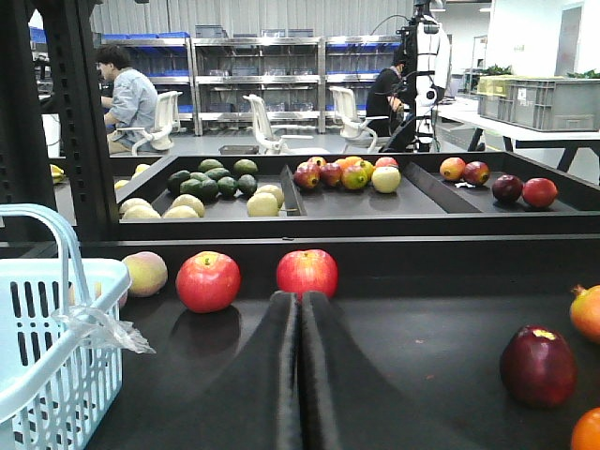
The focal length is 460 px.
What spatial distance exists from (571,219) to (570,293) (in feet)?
0.71

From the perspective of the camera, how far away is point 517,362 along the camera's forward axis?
501 millimetres

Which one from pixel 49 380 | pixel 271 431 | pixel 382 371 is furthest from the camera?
pixel 382 371

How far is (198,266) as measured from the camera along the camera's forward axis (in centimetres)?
70.2

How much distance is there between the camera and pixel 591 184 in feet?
3.85

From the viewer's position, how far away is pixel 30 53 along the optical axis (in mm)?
817

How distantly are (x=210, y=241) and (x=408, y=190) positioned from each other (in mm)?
753

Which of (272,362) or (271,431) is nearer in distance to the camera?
(271,431)

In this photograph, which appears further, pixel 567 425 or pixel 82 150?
pixel 82 150

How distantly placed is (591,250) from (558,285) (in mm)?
93

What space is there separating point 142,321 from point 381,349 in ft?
1.16

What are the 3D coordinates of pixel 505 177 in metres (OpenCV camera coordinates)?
(0.550, -0.094, 1.235)

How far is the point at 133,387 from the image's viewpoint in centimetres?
55.6

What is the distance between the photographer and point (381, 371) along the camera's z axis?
0.57 metres

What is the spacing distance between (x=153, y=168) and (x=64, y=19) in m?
0.68

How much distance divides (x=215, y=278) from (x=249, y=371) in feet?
2.06

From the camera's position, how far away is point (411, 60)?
2.28 m

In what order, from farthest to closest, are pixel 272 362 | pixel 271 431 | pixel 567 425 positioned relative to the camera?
1. pixel 567 425
2. pixel 272 362
3. pixel 271 431

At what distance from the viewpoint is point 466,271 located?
83.5cm

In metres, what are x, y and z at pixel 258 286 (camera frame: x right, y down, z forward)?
(-0.070, 0.129, 0.807)

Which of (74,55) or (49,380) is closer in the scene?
(49,380)

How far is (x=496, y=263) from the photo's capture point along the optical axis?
829 mm

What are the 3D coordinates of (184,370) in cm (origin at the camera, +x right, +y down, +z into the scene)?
(-14.3, 19.9, 58.5)
